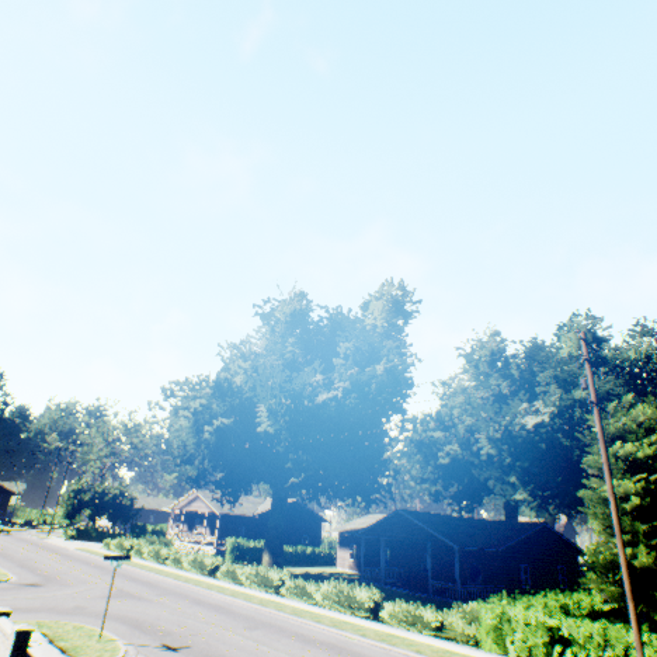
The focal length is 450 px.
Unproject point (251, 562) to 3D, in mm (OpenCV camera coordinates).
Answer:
(-7994, 24192, 45521)

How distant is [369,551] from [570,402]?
23986 mm

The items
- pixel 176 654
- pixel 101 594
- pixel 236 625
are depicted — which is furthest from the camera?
pixel 101 594

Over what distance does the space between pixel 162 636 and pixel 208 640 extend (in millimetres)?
1686

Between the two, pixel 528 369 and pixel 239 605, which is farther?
pixel 528 369

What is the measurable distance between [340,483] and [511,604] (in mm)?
14467

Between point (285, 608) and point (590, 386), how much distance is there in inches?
700

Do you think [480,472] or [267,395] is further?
[480,472]

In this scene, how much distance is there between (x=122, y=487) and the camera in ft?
195

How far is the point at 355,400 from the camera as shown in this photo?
32.7 metres

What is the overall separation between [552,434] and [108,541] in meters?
45.4

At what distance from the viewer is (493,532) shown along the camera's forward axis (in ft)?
122

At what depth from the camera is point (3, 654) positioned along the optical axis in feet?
37.6

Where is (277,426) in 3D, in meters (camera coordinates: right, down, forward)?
(-3.48, 6.60, 29.37)

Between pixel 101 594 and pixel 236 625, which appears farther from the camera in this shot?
pixel 101 594

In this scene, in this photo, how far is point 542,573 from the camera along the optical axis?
36.4 meters

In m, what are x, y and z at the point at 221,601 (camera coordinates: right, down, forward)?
(-5.77, 14.59, 23.45)

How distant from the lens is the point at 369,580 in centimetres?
3741

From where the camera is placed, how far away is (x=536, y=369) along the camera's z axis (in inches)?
1867

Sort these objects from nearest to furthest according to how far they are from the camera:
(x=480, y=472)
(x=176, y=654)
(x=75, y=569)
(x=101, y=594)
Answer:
(x=176, y=654) < (x=101, y=594) < (x=75, y=569) < (x=480, y=472)

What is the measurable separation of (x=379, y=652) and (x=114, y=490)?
53225 mm

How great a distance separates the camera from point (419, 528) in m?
34.8

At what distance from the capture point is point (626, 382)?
212 feet
